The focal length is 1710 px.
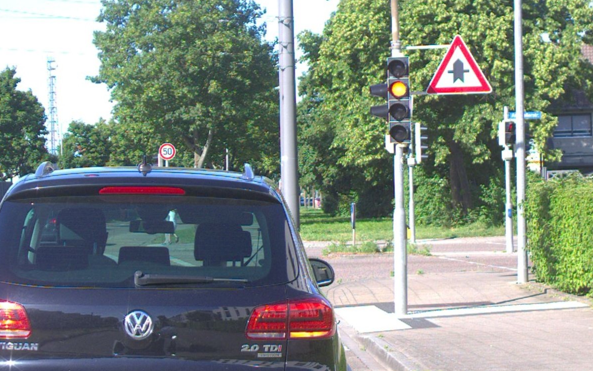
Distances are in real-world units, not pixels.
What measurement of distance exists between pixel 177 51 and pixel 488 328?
163 feet

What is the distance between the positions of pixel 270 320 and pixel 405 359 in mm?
9093

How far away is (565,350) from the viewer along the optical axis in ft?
52.3

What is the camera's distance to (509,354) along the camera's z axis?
15715mm

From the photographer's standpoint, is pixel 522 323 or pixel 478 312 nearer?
pixel 522 323

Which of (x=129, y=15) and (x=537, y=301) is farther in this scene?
(x=129, y=15)

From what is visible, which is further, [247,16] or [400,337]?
[247,16]

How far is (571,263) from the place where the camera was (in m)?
23.9

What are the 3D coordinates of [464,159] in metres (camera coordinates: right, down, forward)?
(5.29, -0.80, 54.09)

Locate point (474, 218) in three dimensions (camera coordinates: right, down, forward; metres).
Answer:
(5.60, 1.04, 54.22)

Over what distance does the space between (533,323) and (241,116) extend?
2077 inches

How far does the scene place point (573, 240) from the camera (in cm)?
2341

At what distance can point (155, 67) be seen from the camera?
72112mm

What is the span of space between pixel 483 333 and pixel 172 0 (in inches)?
2087

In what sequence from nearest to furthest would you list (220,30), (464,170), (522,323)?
(522,323)
(464,170)
(220,30)

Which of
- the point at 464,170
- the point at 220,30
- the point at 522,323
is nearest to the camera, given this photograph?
the point at 522,323

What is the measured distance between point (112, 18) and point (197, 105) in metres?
5.03

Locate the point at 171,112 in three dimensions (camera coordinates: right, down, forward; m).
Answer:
(-5.14, -2.97, 70.33)

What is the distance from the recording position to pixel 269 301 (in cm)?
691

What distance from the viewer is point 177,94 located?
6937 cm

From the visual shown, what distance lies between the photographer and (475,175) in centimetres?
5469

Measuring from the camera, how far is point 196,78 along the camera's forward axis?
69.4 metres

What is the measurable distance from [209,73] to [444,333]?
5112 centimetres
